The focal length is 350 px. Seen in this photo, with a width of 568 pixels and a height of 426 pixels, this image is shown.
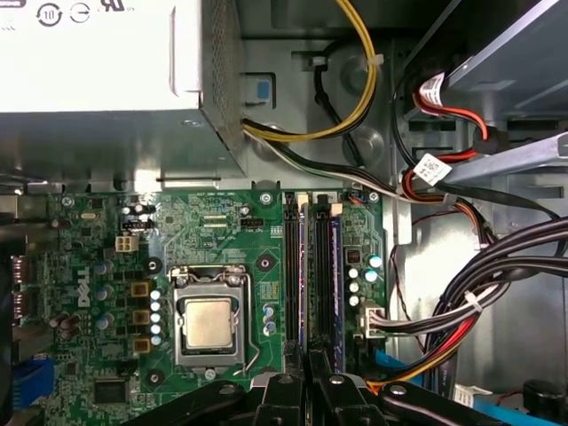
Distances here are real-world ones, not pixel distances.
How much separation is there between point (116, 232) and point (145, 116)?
6.17 inches

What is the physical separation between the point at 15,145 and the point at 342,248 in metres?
0.17

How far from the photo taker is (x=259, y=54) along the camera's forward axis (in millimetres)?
250

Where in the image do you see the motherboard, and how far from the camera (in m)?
[223, 231], 0.237 m

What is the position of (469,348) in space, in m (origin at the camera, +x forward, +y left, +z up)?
(0.257, -0.138, -0.096)

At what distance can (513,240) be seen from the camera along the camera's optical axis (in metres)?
0.18

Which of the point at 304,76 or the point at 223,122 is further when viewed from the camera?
the point at 304,76

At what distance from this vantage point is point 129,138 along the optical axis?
12.6cm

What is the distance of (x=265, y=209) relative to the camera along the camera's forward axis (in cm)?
23.7

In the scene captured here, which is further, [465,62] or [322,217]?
[322,217]

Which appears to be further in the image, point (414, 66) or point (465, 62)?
point (414, 66)

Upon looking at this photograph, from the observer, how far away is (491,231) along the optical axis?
201 millimetres

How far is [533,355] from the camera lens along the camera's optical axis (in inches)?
10.17

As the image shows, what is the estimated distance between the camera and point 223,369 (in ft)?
0.76

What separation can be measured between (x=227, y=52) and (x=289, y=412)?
0.467 feet

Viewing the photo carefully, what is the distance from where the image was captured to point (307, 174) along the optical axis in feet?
0.81

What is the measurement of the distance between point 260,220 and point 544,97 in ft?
0.60

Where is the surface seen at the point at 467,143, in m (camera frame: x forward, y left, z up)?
(0.247, -0.131, 0.053)

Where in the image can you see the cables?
(497, 267)
